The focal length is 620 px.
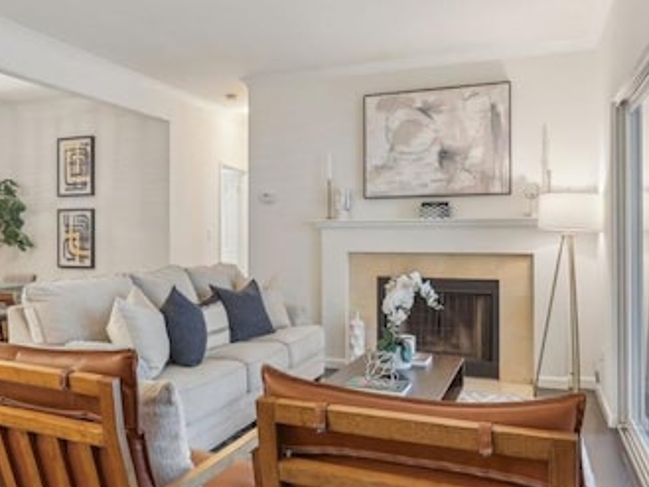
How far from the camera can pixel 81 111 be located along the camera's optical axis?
674 cm

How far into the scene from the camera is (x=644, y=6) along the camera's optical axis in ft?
9.10

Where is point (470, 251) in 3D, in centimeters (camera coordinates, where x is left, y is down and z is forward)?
(-118, 6, 512)

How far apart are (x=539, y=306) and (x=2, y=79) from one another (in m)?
5.29

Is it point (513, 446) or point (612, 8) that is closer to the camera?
point (513, 446)

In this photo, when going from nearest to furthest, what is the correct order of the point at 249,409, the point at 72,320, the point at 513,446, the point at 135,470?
the point at 513,446 < the point at 135,470 < the point at 72,320 < the point at 249,409

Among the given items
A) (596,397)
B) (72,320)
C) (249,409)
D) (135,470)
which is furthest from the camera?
(596,397)

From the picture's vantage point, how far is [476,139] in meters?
5.14

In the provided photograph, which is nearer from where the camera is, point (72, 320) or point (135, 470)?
point (135, 470)

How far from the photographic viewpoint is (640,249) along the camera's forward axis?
347cm

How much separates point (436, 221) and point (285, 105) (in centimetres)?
181

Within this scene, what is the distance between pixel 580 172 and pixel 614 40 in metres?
1.35

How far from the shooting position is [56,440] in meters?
1.41

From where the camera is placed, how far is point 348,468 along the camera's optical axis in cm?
110

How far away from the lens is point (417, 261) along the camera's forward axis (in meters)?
5.35

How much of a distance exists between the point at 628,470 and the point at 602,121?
243cm

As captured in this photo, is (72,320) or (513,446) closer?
(513,446)

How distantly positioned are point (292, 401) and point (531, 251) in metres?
4.21

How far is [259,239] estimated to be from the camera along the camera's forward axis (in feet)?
19.2

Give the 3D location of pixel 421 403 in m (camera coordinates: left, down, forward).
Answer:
(-0.16, 0.28, 1.08)

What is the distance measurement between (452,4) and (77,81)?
301 cm

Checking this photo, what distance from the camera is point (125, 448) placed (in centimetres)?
136

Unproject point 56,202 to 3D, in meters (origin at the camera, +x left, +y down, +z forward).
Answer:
(3.07, -0.48, 6.91)
